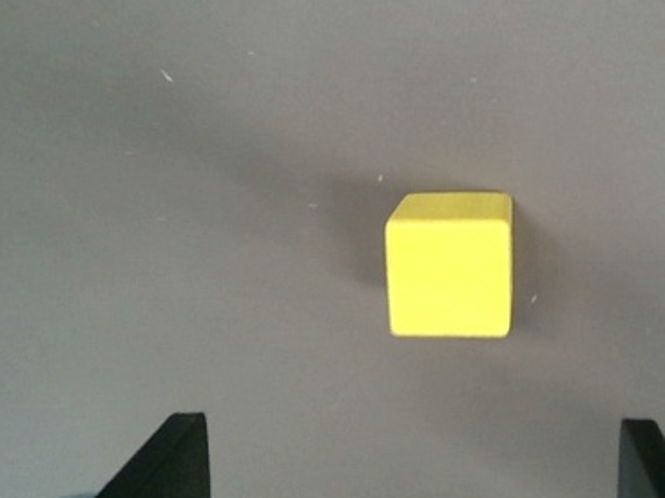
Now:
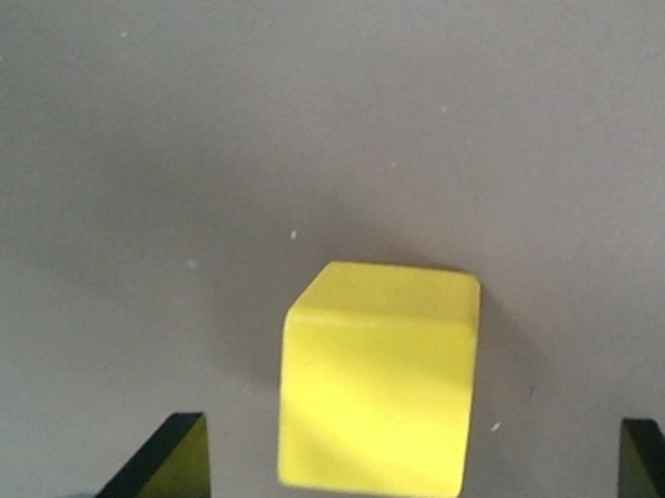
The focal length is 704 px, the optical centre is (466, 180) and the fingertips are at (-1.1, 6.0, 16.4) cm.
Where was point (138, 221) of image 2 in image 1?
[273, 180]
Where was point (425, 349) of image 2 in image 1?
[476, 239]
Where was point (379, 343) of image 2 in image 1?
[446, 237]
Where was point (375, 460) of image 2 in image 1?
[450, 316]
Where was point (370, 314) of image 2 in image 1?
[438, 220]
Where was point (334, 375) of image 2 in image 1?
[419, 262]
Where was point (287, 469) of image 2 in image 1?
[396, 324]
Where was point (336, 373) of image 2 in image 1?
[420, 261]
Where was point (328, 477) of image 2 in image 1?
[421, 328]
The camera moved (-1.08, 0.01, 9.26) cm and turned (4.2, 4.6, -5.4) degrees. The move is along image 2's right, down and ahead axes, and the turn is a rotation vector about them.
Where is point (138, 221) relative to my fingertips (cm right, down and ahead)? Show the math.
Same point in image 1: (273, 180)
Lens distortion: small
Without the rotation = (273, 180) rotated by (-4.2, -4.6, 5.4) degrees = (209, 211)
Disparity in x = 209 - 138 = 71 px
Pixels from centre = 209 - 466 = -257 px
Depth = (focal length × move right - pixels from centre × move ahead) / disparity = (704 × (-1.08) - (-257) × 9.26) / 71 = (-760.32 - (-2379.82)) / 71 = 1619.5 / 71 = 22.8 cm
Right of the camera = (x - centre x) × depth / focal length = (138 - 466) × 22.8 / 704 = -10.6 cm
Down from the camera = (y - centre y) × depth / focal length = (221 - 180) × 22.8 / 704 = 1.3 cm
Offset = (right, down, depth) - fingertips = (-10.6, 1.3, 22.8) - (-1.1, 6.0, 16.4) = (-9.5, -4.7, 6.4) cm
Between the fingers? no
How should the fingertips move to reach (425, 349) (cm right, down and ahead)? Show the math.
Same point in image 1: (476, 239)
Lens distortion: small
Without the rotation = (476, 239) rotated by (-4.2, -4.6, 5.4) degrees = (411, 290)
Disparity in y = 290 - 349 = -59 px
Pixels from centre = 290 - 180 = 110 px
Depth = (focal length × move down - pixels from centre × move ahead) / disparity = (704 × 0.01 - 110 × 9.26) / (-59) = (7.04 - 1018.6) / (-59) = -1011.56 / (-59) = 17.1 cm
Right of the camera = (x - centre x) × depth / focal length = (425 - 466) × 17.1 / 704 = -1.0 cm
Down from the camera = (y - centre y) × depth / focal length = (349 - 180) × 17.1 / 704 = 4.1 cm
Offset = (right, down, depth) - fingertips = (-1.0, 4.1, 17.1) - (-1.1, 6.0, 16.4) = (0.1, -1.9, 0.7) cm
Between the fingers? maybe
